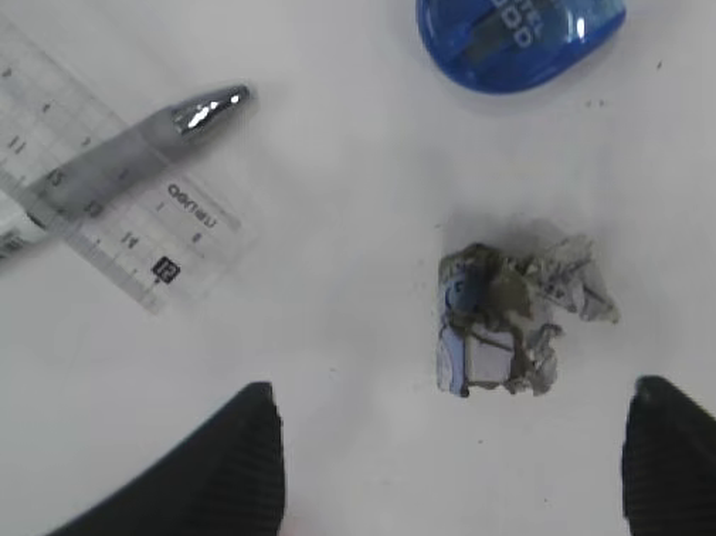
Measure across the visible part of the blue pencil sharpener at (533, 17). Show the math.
Actual size ≈ 4.2 cm
Opposite edges: (417, 17), (624, 17)
Size in pixels = 624 - 417 = 207 px
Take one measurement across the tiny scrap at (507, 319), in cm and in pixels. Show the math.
Actual size ≈ 4.0 cm
Opposite edges: (441, 325), (617, 310)
Size in pixels = √((617 - 441)² + (325 - 310)²) = 177 px
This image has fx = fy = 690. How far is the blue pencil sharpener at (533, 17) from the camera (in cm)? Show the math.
Distance = focal length × actual size / size in pixels = 690 × 4.2 / 207 = 14.0 cm
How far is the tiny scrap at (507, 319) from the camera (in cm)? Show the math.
Distance = focal length × actual size / size in pixels = 690 × 4.0 / 177 = 15.6 cm
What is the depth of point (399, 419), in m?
0.184
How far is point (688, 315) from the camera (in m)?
0.177
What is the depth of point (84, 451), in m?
0.186
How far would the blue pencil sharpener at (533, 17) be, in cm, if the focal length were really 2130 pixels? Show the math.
Distance = focal length × actual size / size in pixels = 2130 × 4.2 / 207 = 43.2 cm
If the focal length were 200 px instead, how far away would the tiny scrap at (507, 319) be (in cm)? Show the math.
Distance = focal length × actual size / size in pixels = 200 × 4.0 / 177 = 4.5 cm
